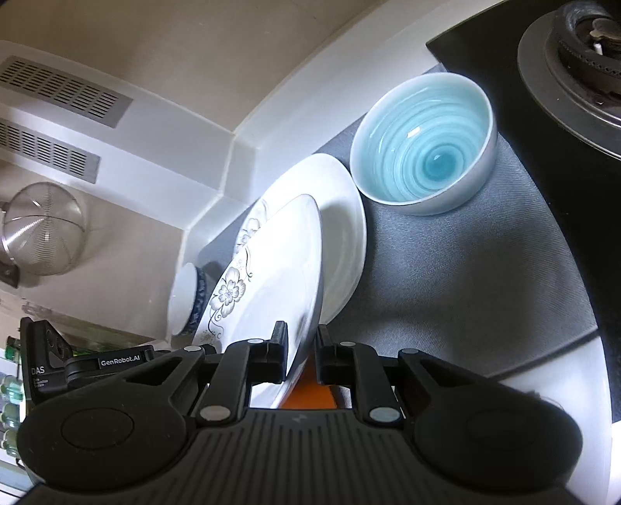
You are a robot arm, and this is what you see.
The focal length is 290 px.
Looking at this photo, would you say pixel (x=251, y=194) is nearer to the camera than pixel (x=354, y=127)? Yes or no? No
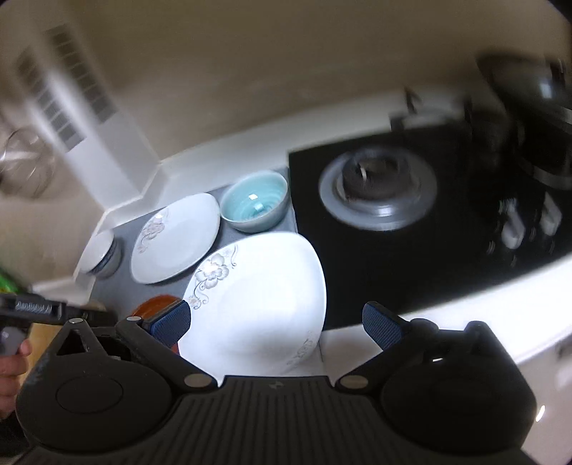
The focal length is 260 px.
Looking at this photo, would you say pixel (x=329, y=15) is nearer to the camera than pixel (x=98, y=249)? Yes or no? Yes
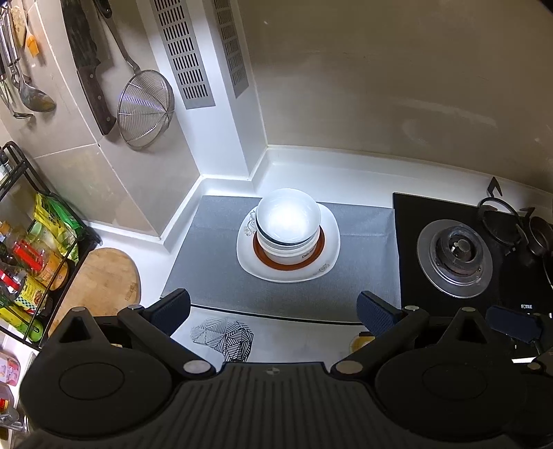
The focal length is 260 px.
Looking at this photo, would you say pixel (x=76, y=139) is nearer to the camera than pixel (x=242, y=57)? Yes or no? Yes
